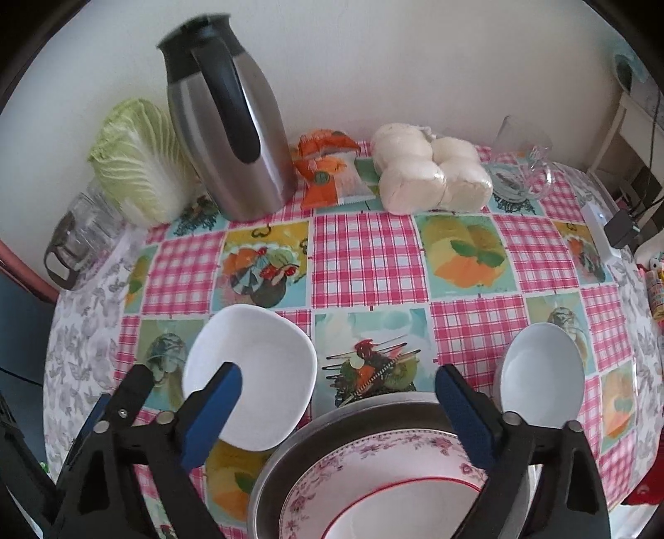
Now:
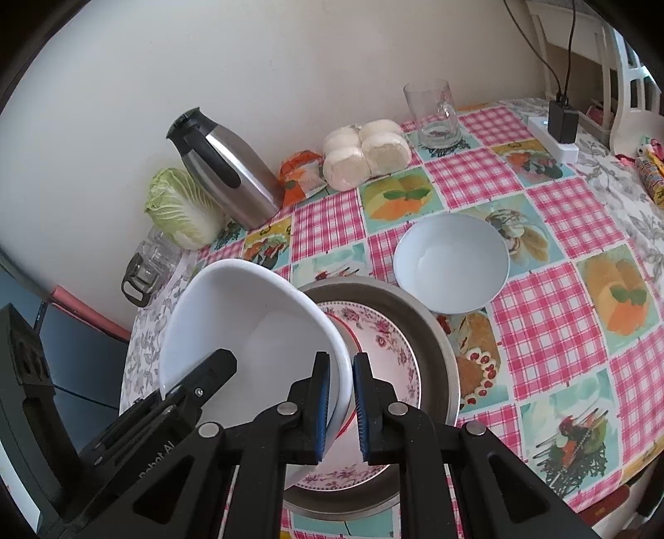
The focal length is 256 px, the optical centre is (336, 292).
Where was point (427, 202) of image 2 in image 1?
[501, 275]
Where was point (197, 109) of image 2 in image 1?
[227, 17]
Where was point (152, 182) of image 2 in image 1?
[110, 116]
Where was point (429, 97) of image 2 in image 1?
[533, 148]
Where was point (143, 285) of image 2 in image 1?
[71, 259]
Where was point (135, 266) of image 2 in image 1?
[64, 232]
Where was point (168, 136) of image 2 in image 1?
[162, 43]
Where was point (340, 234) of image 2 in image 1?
[392, 284]
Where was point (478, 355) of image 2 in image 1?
hidden
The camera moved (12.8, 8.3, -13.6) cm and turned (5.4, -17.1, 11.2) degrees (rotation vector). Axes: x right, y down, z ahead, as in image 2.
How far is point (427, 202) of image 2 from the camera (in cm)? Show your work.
In image 1: (501, 275)
Lens distortion: too large to triangulate
Depth by eye ≈ 32.7 cm
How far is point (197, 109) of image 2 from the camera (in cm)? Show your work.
In image 1: (227, 17)
Lens distortion: too large to triangulate
Depth by eye ≈ 30.8 cm
